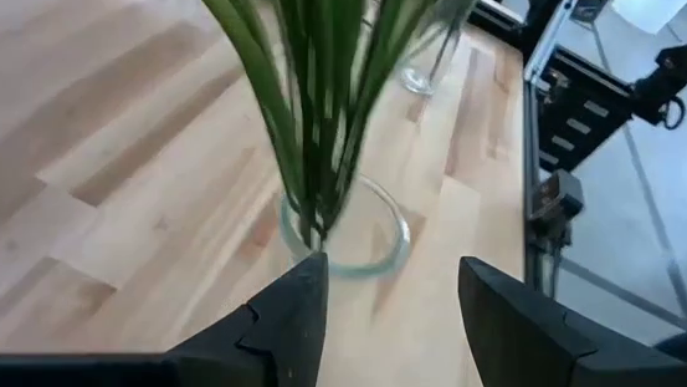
(1) If I drew a straight line from the surface at (452,212) to the surface at (50,307), how long would it be? Round it.
Solution: 0.30 m
(2) How far is the surface at (42,141) from the surface at (154,44)? Round it.
Solution: 0.15 m
(3) which one is more distant the surface at (42,141) or the surface at (50,307)
Solution: The surface at (42,141)
(4) Is the surface at (235,290) farther from the camera than the surface at (464,223), or is it the other way around?
Solution: The surface at (464,223)
(5) Which object lies further away from the lens, the surface at (154,44) or the surface at (52,251)?
Solution: The surface at (154,44)
(6) is the camera less than 0.2 m away from the surface at (452,212)
Solution: No
